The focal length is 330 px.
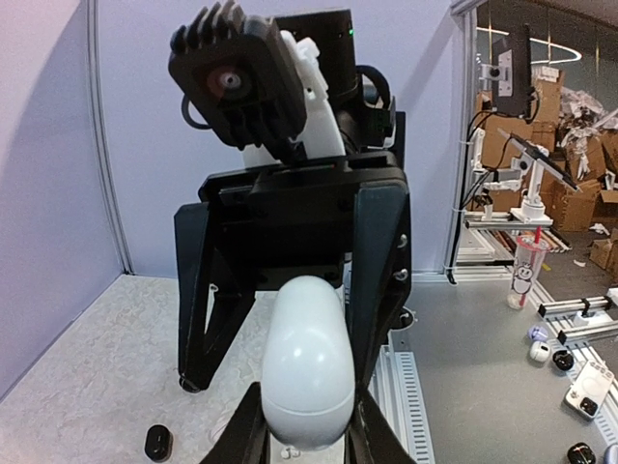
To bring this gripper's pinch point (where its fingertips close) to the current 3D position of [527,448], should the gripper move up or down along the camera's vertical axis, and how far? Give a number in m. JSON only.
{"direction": "down", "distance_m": 0.306}

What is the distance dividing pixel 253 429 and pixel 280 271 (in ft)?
0.345

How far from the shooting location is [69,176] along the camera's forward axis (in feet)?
2.391

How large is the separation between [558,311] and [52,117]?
54.98 inches

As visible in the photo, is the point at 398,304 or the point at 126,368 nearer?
the point at 398,304

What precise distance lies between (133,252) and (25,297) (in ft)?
1.452

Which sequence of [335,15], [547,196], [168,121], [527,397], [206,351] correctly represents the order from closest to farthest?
[206,351] < [335,15] < [527,397] < [168,121] < [547,196]

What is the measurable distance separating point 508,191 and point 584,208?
2919mm

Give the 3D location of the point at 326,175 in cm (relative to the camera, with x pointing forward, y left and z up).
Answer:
(14.3, -0.9, 2.3)

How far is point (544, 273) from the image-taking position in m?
2.263

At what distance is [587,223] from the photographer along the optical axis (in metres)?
2.925

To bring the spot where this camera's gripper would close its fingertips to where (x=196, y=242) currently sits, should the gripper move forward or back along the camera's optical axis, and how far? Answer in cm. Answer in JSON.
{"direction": "forward", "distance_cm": 4.4}

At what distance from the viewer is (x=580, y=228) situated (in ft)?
9.717

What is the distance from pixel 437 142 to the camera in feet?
2.530

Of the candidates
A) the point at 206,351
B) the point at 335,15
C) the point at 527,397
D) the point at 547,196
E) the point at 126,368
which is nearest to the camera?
the point at 206,351

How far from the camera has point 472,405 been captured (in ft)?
1.556

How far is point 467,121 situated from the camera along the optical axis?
72.6cm

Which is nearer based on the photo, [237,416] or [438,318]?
[237,416]

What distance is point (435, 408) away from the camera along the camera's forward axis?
1.587 ft

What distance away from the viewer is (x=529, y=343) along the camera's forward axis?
592 mm

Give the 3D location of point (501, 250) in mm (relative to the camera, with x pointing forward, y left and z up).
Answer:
(1004, -678, -81)

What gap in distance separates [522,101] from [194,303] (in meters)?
0.749

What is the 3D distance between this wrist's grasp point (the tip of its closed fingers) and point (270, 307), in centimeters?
72.1

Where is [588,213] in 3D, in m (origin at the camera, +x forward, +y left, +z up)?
(2.881, -3.317, 0.168)

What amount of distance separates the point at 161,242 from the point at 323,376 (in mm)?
1002

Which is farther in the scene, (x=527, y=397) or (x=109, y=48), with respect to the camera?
(x=109, y=48)

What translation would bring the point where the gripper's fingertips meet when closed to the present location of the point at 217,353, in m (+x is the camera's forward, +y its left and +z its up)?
(0.044, 0.040, -0.004)
